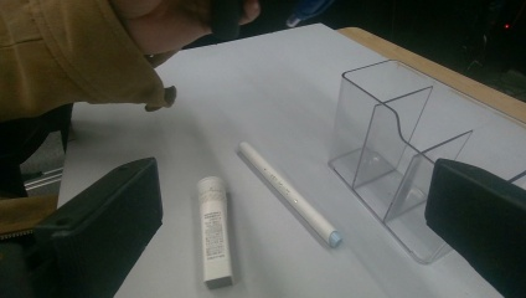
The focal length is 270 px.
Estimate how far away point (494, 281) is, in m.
0.066
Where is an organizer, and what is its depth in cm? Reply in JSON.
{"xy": [388, 154], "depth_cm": 19.7}
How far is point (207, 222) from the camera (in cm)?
21.1
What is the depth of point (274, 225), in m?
0.233
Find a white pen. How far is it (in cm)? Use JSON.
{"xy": [285, 189], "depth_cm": 24.7}
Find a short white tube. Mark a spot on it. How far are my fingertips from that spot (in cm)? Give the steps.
Where the fingertips would meet: at (284, 164), depth ≈ 11.2 cm
Short white tube: at (213, 229), depth ≈ 20.6 cm
Forward = object depth - fingertip depth = 20.6 - 11.2 = 9.4 cm
Right of the fingertips ≈ -4.6 cm
Down from the fingertips ≈ 5.5 cm
Total distance = sqrt(forward^2 + right^2 + down^2) = sqrt(9.4^2 + (-4.6)^2 + 5.5^2) = 11.8 cm
